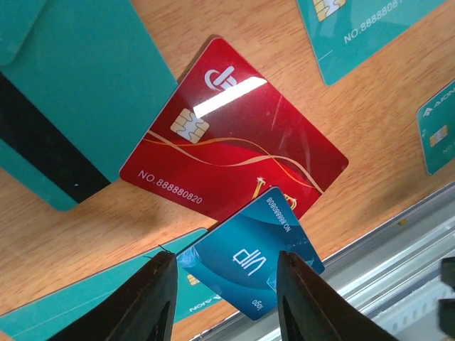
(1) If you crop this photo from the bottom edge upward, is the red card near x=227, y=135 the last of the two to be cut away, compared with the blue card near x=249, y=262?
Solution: yes
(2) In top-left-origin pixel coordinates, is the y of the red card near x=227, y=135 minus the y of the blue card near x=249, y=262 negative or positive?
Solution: negative
